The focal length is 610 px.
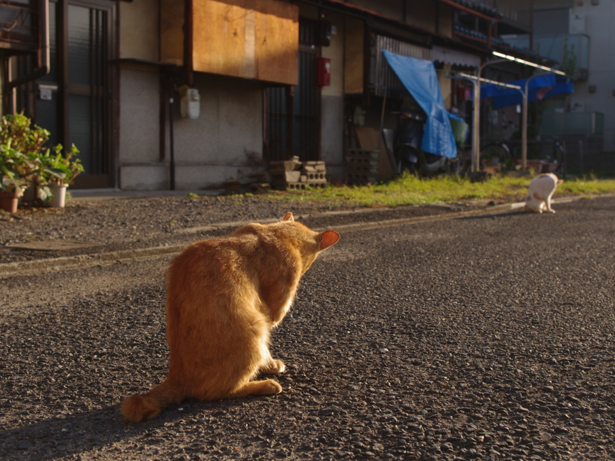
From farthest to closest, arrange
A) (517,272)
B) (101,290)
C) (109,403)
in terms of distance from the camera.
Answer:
(517,272), (101,290), (109,403)

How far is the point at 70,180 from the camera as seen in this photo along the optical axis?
387 inches

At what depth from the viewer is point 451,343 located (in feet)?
12.2

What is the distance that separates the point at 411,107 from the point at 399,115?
2.01 ft

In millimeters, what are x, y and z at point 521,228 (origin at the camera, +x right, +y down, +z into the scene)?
(3225, -31, 9257)

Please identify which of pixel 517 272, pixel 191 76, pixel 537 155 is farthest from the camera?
pixel 537 155

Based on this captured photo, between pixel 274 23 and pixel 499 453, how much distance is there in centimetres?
1328

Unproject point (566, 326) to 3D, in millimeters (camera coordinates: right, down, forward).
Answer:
(1729, 640, 4095)

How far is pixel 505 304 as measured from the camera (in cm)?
470

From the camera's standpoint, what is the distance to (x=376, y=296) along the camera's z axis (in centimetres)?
495

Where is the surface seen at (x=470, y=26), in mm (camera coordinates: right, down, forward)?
(7170, -8941, 26881)

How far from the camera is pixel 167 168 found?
13409 millimetres

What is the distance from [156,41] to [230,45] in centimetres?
157

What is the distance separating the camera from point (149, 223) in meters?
8.30

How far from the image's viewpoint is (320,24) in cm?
1689

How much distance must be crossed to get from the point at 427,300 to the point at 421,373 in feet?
5.46

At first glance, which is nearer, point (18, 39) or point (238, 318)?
point (238, 318)

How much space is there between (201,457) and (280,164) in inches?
438

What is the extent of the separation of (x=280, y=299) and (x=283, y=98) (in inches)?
551

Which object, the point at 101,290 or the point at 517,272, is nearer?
the point at 101,290

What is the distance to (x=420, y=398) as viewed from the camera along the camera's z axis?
9.44 ft

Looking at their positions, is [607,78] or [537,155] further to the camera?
[607,78]

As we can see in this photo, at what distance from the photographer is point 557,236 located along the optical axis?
8433mm
